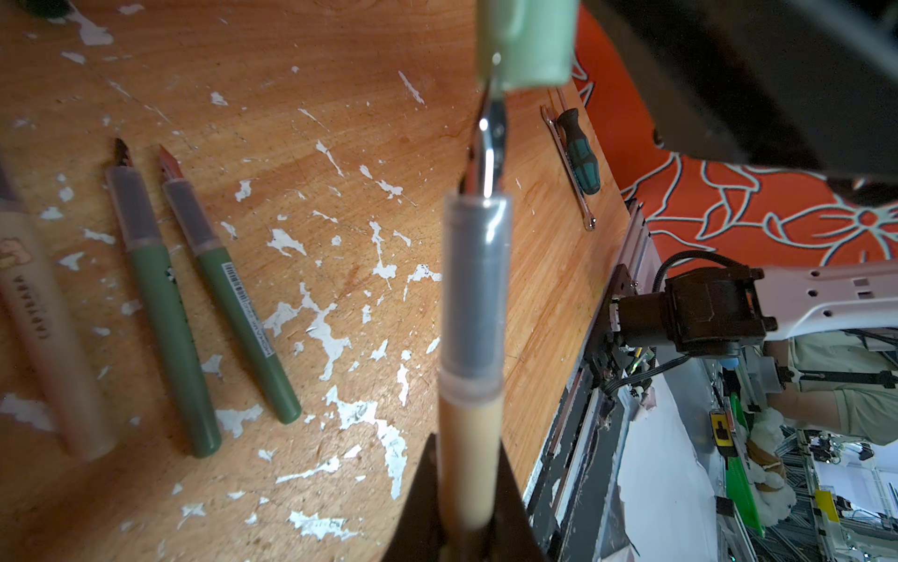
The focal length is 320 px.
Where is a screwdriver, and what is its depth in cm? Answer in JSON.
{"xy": [584, 162], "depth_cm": 41.4}
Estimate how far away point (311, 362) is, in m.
0.163
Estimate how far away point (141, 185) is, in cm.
12.6
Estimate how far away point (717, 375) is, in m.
0.834
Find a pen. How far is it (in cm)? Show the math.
Location: (148, 252)
Edges: (115, 149), (210, 455)
Span in pixels = sqrt((210 - 115)^2 + (455 - 149)^2) = 320 px
Real span ≈ 12.0 cm
Distance from the camera = focal length * real span / span in pixels = 320 * 12.0 / 320 = 12.0 cm
